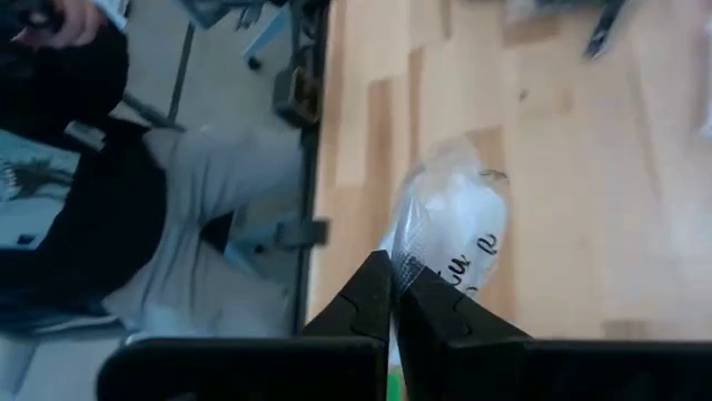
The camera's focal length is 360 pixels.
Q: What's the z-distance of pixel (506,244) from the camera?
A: 27.4 cm
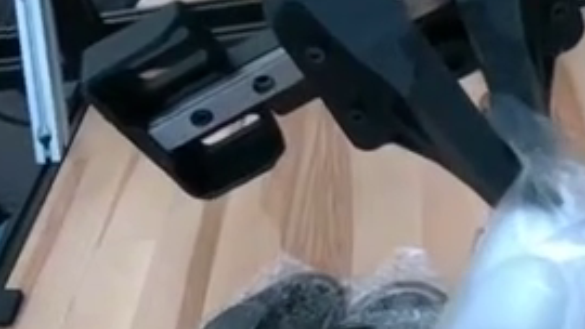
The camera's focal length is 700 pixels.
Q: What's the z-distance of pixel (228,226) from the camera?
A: 48.2 cm
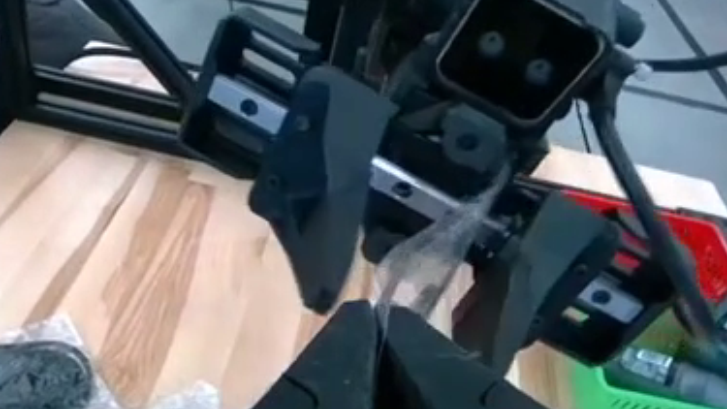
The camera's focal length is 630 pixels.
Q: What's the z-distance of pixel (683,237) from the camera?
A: 61.4 cm
